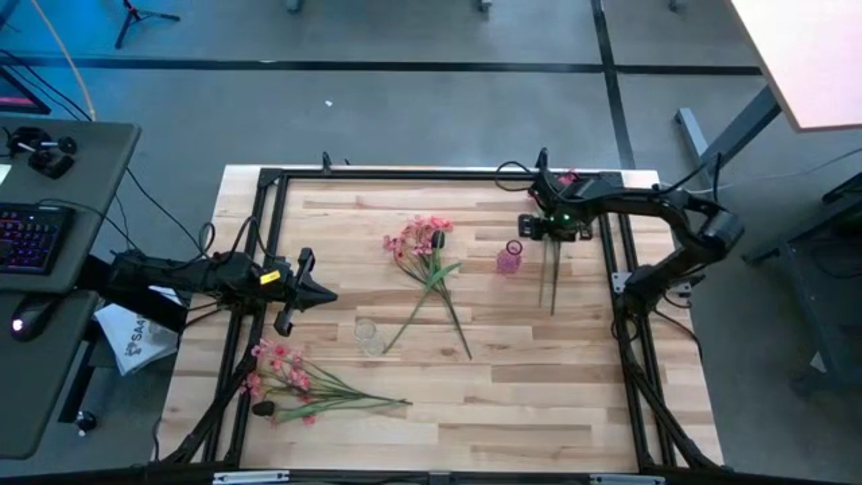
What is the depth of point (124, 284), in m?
0.912
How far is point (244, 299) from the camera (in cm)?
92.2
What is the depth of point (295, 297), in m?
0.847
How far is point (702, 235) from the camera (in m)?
0.681
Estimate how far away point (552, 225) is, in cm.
98.8
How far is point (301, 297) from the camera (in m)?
0.844
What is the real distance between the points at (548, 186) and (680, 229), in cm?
29.2
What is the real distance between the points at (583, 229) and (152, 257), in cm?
95.3
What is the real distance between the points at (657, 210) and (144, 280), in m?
1.035
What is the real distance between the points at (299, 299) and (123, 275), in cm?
39.3
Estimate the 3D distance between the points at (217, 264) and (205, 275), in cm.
9.3
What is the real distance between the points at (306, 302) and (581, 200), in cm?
58.8
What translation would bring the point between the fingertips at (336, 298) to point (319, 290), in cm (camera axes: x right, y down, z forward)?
-3.2, -1.7, -0.5
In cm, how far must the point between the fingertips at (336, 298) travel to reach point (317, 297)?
3.7
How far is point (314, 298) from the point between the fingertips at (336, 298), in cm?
4.3
